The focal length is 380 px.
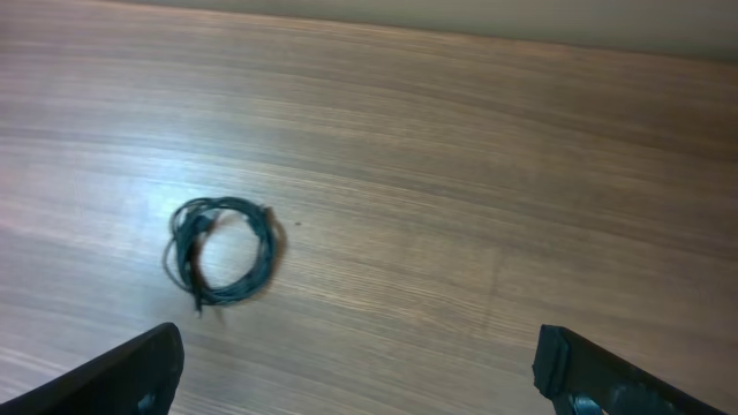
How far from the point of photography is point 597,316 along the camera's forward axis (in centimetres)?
39.3

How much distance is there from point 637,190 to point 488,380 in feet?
0.904

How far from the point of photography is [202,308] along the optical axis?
437 mm

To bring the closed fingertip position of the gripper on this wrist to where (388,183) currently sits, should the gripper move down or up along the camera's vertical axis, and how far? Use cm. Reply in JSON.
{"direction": "up", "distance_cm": 6.3}

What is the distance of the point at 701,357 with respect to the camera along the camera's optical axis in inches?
14.69

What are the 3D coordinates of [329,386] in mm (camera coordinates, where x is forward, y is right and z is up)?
(399, -39, -193)

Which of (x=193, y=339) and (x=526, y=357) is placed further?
(x=193, y=339)

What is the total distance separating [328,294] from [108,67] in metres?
0.478

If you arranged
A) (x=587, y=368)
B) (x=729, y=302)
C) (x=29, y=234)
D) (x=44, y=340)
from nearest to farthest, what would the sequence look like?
(x=587, y=368)
(x=729, y=302)
(x=44, y=340)
(x=29, y=234)

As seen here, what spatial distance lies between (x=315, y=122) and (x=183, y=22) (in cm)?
28.0

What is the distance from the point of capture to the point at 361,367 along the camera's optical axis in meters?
0.402

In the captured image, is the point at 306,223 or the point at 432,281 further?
the point at 306,223

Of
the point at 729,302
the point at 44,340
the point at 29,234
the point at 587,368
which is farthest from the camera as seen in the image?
the point at 29,234

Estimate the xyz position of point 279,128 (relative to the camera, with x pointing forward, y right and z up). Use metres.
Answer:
(0.495, -0.113, 0.104)

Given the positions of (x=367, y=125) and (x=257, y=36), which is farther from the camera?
(x=257, y=36)

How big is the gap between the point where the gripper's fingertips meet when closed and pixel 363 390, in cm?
34.0

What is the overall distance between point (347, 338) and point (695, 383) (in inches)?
13.81

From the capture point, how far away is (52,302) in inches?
18.02

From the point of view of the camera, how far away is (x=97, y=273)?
463 millimetres

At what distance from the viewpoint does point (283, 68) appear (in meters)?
0.522

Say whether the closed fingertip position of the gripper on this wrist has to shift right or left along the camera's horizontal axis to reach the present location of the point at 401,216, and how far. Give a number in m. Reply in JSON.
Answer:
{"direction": "right", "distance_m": 0.044}

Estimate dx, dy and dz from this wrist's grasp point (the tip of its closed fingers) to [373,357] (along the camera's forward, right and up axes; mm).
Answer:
(309, 9, -129)

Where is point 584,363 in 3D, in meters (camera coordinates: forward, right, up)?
(0.078, 0.046, -0.033)

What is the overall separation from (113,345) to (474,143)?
49.5cm

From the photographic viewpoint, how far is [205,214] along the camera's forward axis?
464 millimetres

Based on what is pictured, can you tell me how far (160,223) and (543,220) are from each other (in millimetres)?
467

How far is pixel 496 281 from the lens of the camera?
0.413 metres
